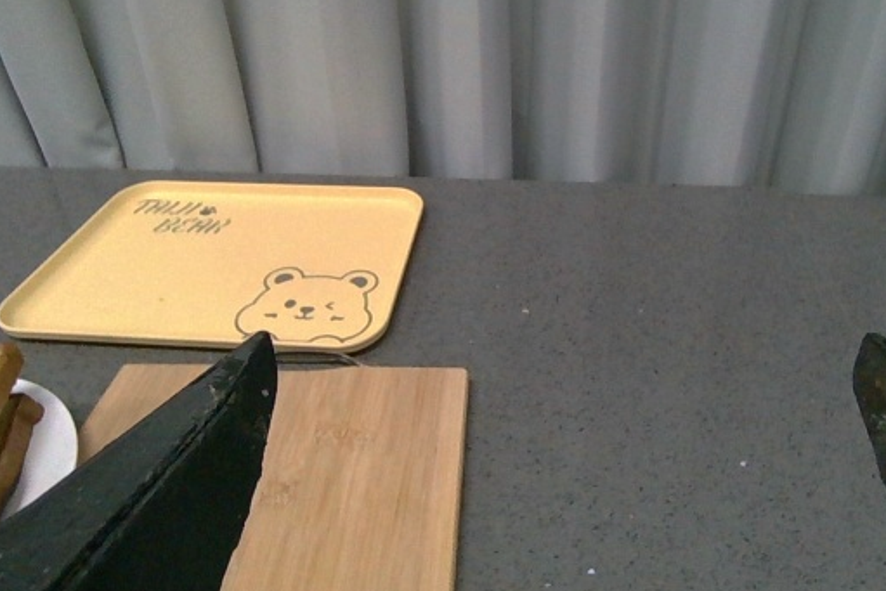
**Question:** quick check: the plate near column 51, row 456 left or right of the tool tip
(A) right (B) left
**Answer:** B

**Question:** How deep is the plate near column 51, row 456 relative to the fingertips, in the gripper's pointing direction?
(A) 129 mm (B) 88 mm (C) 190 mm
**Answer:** C

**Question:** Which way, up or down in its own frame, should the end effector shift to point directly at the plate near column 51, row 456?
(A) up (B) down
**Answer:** B

